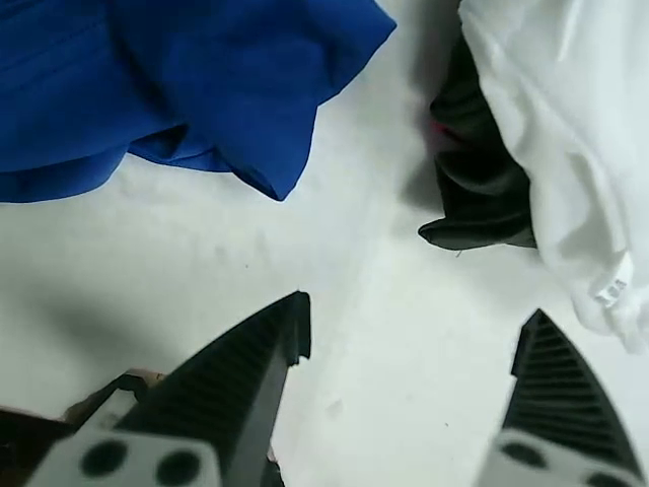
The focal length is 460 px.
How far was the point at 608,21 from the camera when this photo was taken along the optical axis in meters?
0.11

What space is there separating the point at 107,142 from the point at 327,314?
12.7 cm

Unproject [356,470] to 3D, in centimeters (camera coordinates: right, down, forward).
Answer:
(1.4, 14.0, 28.4)

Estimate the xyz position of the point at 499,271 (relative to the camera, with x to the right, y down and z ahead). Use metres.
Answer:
(0.079, 0.013, 0.220)

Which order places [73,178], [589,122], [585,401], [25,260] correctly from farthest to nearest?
[25,260] > [73,178] > [589,122] > [585,401]

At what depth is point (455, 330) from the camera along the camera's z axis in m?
0.24

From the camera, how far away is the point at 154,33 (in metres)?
0.17

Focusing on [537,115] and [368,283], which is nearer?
[537,115]

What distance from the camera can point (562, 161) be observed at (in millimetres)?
132

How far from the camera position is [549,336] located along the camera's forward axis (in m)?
0.11

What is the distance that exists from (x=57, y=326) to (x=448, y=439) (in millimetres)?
228

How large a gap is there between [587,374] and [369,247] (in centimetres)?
12.8

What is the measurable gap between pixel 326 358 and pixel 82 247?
0.14 metres

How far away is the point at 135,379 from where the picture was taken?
260 millimetres

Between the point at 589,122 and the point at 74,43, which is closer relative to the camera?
the point at 589,122

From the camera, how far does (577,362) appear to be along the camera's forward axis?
10.1cm

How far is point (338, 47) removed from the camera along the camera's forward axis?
0.17 meters
